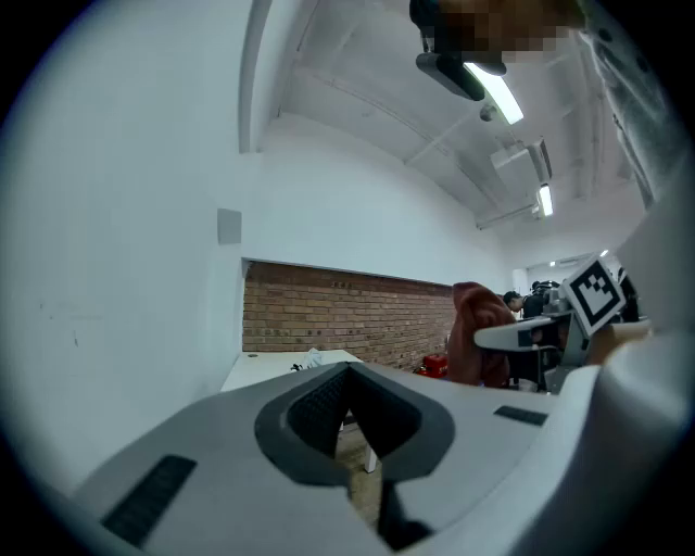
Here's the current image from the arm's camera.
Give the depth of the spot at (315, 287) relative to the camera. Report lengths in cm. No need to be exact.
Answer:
approximately 135 centimetres
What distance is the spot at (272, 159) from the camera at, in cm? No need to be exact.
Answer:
approximately 117 centimetres
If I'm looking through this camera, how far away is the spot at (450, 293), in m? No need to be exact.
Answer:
approximately 2.15 metres
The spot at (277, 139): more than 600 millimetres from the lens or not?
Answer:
yep
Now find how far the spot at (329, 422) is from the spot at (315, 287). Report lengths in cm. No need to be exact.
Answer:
approximately 129 centimetres
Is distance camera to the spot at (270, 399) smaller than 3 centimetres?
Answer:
nope
